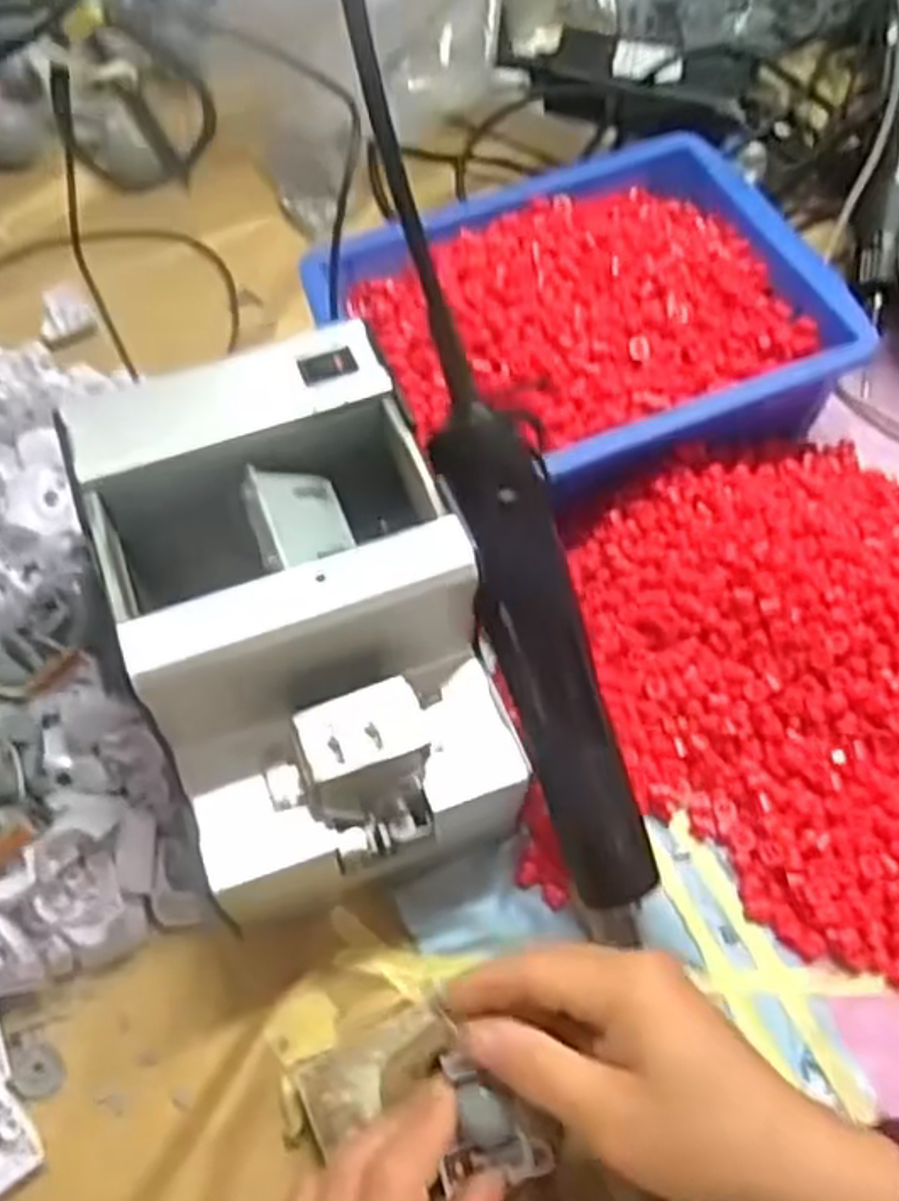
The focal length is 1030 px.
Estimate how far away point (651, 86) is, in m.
0.613
